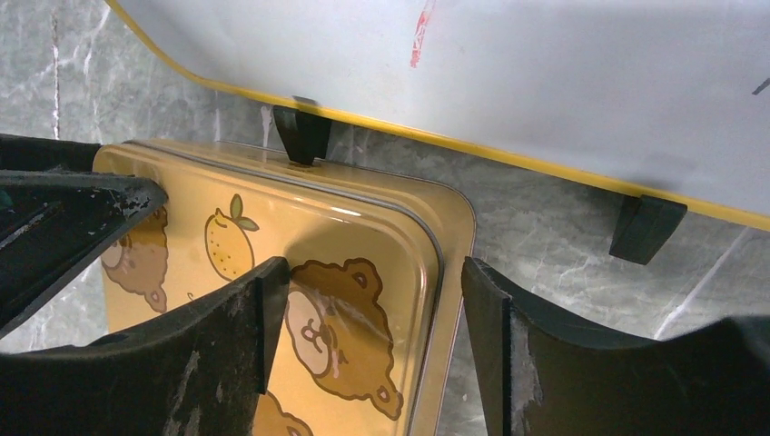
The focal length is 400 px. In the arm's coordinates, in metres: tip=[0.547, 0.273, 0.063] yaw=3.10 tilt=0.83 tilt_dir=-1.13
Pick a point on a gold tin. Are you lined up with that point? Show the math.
Gold tin: pixel (370, 229)
Where the gripper would land if lowered straight down: (377, 265)
Offset right in the picture: about 0.006 m
Offset up in the picture: about 0.017 m
Picture right, in the arm's axes = (cos(yaw), sin(yaw)) = (cos(3.10), sin(3.10)) = (-0.999, 0.042)
Picture up, in the arm's axes = (-sin(yaw), cos(yaw)) = (-0.042, -0.999)
Move = offset right * picture right + offset up * picture up = 0.006 * (-0.999, 0.042) + 0.017 * (-0.042, -0.999) = (-0.007, -0.017) m
Target = tip + move = (0.547, 0.273) + (-0.007, -0.017) = (0.540, 0.256) m
Length of the move = sqrt((-0.007)^2 + (-0.017)^2) = 0.018 m
Lined up (within 0.02 m)? 0.018 < 0.02, so yes
